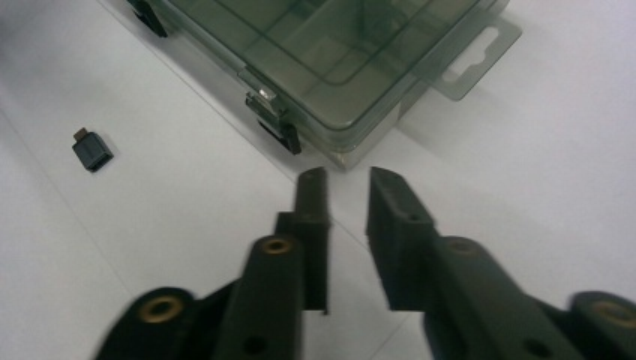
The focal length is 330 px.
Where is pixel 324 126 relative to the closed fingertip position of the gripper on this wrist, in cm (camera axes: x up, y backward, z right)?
(2.5, -0.1, -0.6)

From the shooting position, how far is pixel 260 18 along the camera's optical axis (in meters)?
0.18

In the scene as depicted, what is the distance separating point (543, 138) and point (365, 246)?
96 mm

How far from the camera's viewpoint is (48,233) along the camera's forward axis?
17.2 centimetres

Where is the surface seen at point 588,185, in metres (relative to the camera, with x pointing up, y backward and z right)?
(-0.003, -0.140, 0.117)

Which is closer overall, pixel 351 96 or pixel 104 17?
pixel 351 96

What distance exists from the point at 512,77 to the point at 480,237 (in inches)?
3.25

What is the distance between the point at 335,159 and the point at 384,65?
0.05 meters

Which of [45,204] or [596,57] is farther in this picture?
[45,204]

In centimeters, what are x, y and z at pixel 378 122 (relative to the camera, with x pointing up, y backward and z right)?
(2.2, -12.6, 2.4)

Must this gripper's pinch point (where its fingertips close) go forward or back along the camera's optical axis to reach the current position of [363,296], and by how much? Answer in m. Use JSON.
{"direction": "forward", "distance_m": 0.027}

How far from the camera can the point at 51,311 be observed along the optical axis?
159mm

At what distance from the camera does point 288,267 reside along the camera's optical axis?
2.53 inches

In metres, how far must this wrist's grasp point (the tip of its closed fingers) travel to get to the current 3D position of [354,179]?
0.04

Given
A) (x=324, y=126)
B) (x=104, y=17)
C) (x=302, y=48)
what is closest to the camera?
(x=324, y=126)

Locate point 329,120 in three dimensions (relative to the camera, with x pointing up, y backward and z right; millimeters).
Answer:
(20, -112, 4)

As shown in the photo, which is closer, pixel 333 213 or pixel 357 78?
pixel 357 78

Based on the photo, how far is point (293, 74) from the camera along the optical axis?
0.12 m

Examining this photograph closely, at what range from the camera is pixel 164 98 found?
0.19 m

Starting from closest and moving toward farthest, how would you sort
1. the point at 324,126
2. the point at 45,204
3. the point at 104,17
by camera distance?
the point at 324,126
the point at 45,204
the point at 104,17

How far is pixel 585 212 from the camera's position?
0.448 feet

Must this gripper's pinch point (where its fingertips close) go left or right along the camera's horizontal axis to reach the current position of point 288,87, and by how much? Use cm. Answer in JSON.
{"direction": "left", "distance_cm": 1.9}

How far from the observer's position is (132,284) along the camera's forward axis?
15.7cm

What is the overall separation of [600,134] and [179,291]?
18.0 centimetres

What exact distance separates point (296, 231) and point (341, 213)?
0.258ft

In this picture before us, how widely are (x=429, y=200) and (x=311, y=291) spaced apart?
8.9cm

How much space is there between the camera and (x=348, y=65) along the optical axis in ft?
0.39
